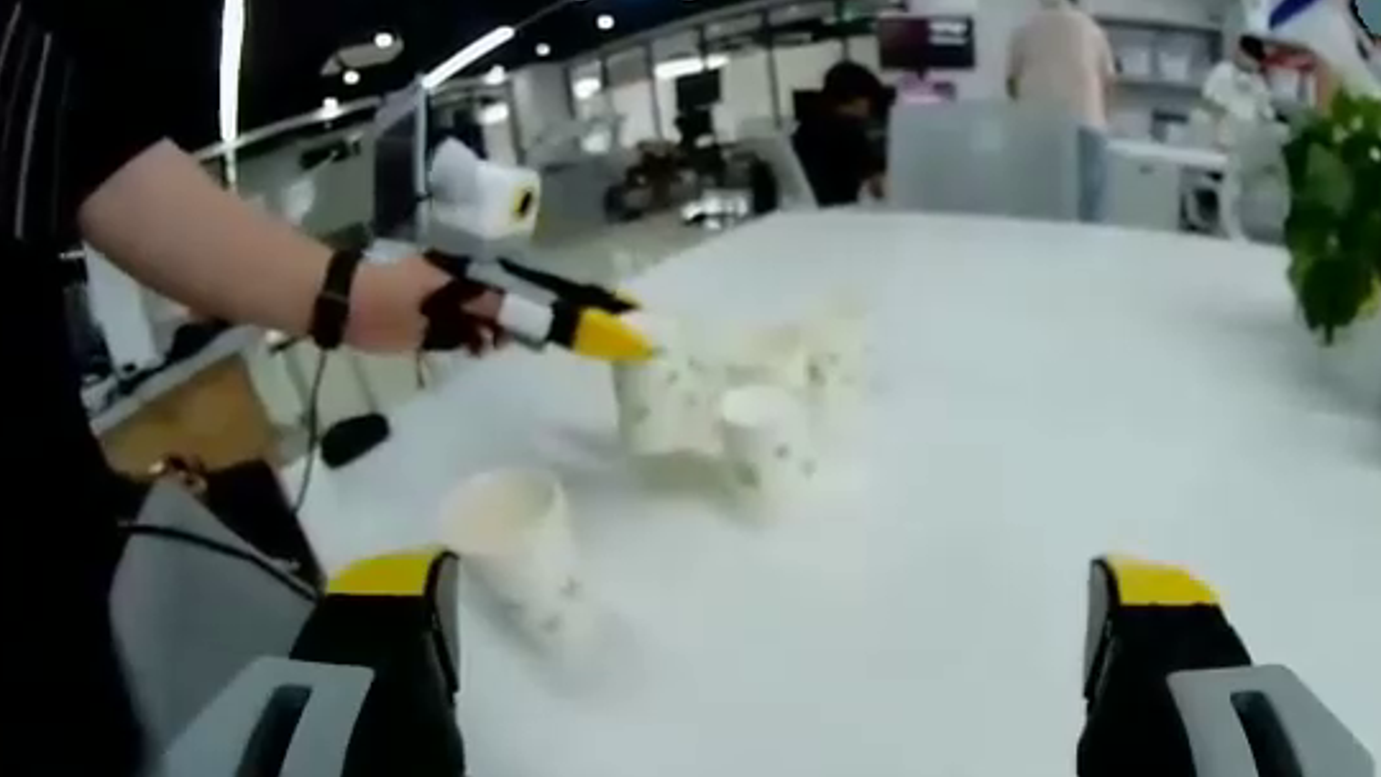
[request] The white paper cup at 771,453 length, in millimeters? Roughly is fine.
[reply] approx. 78 mm
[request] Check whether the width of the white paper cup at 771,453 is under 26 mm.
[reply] no
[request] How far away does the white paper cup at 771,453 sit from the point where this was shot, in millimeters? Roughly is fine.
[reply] approx. 328 mm
